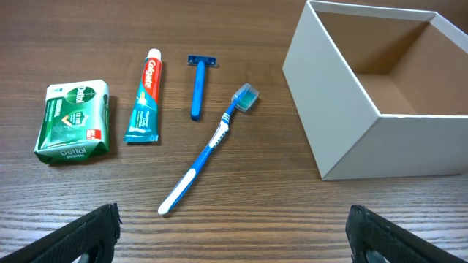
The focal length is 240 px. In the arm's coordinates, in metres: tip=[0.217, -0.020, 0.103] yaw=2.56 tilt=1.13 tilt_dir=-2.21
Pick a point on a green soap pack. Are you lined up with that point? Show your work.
Green soap pack: pixel (74, 134)
Spot straight below the gripper: below the picture
Error right in the picture ≈ -0.137 m
Error up in the picture ≈ 0.097 m
Picture right, in the arm's axes = (cos(yaw), sin(yaw)) = (cos(2.56), sin(2.56)) = (-0.836, 0.549)
Picture up, in the arm's axes = (-sin(yaw), cos(yaw)) = (-0.549, -0.836)
Move = error right × picture right + error up × picture up = -0.137 × (-0.836, 0.549) + 0.097 × (-0.549, -0.836) = (0.061, -0.156) m
New position = tip + move = (0.217, -0.020) + (0.061, -0.156) = (0.278, -0.176) m
Distance to move = √(0.061² + (-0.156)²) = 0.168 m
Lined up (within 0.02 m)? 0.168 ≥ 0.02, so no
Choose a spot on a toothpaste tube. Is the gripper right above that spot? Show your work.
Toothpaste tube: pixel (142, 131)
Spot straight below the gripper: below the picture
Error right in the picture ≈ -0.084 m
Error up in the picture ≈ 0.119 m
Picture right, in the arm's axes = (cos(yaw), sin(yaw)) = (cos(2.56), sin(2.56)) = (-0.836, 0.549)
Picture up, in the arm's axes = (-sin(yaw), cos(yaw)) = (-0.549, -0.836)
Move = error right × picture right + error up × picture up = -0.084 × (-0.836, 0.549) + 0.119 × (-0.549, -0.836) = (0.005, -0.146) m
New position = tip + move = (0.217, -0.020) + (0.005, -0.146) = (0.222, -0.166) m
Distance to move = √(0.005² + (-0.146)²) = 0.146 m
Lined up (within 0.02 m)? 0.146 ≥ 0.02, so no
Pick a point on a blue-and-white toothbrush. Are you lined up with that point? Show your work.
Blue-and-white toothbrush: pixel (244, 98)
Spot straight below the gripper: below the picture
Error right in the picture ≈ 0.025 m
Error up in the picture ≈ 0.186 m
Picture right, in the arm's axes = (cos(yaw), sin(yaw)) = (cos(2.56), sin(2.56)) = (-0.836, 0.549)
Picture up, in the arm's axes = (-sin(yaw), cos(yaw)) = (-0.549, -0.836)
Move = error right × picture right + error up × picture up = 0.025 × (-0.836, 0.549) + 0.186 × (-0.549, -0.836) = (-0.123, -0.142) m
New position = tip + move = (0.217, -0.020) + (-0.123, -0.142) = (0.094, -0.162) m
Distance to move = √((-0.123)² + (-0.142)²) = 0.188 m
Lined up (within 0.02 m)? 0.188 ≥ 0.02, so no
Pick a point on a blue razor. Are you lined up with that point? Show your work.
Blue razor: pixel (203, 61)
Spot straight below the gripper: below the picture
Error right in the picture ≈ -0.032 m
Error up in the picture ≈ 0.243 m
Picture right, in the arm's axes = (cos(yaw), sin(yaw)) = (cos(2.56), sin(2.56)) = (-0.836, 0.549)
Picture up, in the arm's axes = (-sin(yaw), cos(yaw)) = (-0.549, -0.836)
Move = error right × picture right + error up × picture up = -0.032 × (-0.836, 0.549) + 0.243 × (-0.549, -0.836) = (-0.107, -0.221) m
New position = tip + move = (0.217, -0.020) + (-0.107, -0.221) = (0.110, -0.241) m
Distance to move = √((-0.107)² + (-0.221)²) = 0.246 m
Lined up (within 0.02 m)? 0.246 ≥ 0.02, so no
